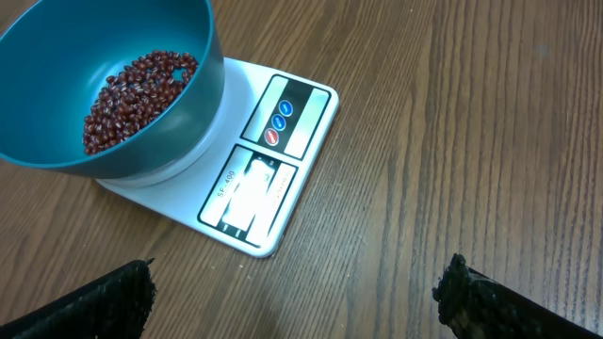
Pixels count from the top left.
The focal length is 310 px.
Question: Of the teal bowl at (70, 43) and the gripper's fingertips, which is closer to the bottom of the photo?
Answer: the gripper's fingertips

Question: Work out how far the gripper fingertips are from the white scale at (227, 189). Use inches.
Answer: 6.0 in

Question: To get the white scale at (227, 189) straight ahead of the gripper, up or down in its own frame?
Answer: down

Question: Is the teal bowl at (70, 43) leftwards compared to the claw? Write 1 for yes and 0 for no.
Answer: 1

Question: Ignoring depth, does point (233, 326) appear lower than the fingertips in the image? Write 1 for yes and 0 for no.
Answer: 1

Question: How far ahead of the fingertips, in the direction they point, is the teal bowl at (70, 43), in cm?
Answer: 19.8 cm

